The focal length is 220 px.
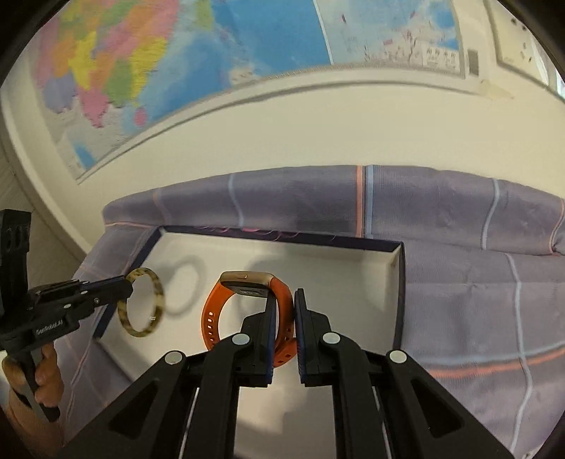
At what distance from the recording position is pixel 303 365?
6.5 cm

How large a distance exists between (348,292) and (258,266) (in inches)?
3.54

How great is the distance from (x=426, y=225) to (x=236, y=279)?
0.211 meters

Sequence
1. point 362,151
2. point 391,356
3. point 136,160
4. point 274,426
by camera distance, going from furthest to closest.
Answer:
point 136,160, point 362,151, point 274,426, point 391,356

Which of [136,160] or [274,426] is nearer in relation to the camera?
[274,426]

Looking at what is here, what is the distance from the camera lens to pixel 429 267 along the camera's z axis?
0.529 ft

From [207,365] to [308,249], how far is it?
14.5cm

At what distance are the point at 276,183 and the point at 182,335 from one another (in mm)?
197

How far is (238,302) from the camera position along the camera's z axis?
193mm

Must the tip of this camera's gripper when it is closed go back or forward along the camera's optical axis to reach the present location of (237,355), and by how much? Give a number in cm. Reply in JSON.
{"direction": "back", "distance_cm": 6.1}

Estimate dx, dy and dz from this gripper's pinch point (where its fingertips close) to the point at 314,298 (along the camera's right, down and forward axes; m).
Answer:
(0.025, 0.009, 0.048)

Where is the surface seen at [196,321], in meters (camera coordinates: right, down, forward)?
(-0.085, 0.075, 0.191)

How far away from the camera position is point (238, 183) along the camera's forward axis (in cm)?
26.9

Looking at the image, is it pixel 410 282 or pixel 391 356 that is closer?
pixel 391 356

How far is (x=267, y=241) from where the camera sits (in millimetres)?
206

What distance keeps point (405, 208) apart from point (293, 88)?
0.172m

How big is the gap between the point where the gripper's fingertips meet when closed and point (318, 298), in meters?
0.056

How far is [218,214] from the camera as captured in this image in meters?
0.309

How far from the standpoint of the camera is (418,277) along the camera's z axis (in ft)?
0.526

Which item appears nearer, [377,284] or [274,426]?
[274,426]

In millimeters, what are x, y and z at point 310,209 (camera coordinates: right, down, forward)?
(32, -42, 253)

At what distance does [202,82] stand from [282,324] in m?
0.257

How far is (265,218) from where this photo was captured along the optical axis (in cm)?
28.5

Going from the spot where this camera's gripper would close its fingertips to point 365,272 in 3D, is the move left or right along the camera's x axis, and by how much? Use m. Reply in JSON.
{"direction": "right", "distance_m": 0.070}

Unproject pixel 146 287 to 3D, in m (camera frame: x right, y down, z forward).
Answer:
(-0.177, 0.056, 0.236)

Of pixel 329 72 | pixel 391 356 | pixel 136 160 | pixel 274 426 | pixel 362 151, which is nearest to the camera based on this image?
pixel 391 356

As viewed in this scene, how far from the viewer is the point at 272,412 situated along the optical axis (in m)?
0.123
